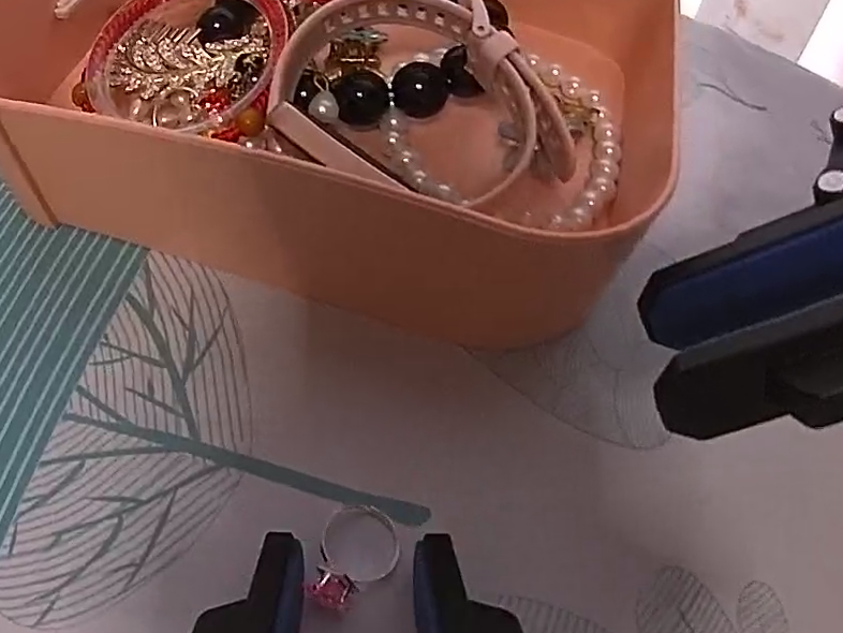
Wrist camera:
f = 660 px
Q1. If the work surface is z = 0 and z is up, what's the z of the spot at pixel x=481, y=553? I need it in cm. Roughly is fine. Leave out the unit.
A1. 0

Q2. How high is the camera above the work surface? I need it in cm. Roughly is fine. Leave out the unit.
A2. 13

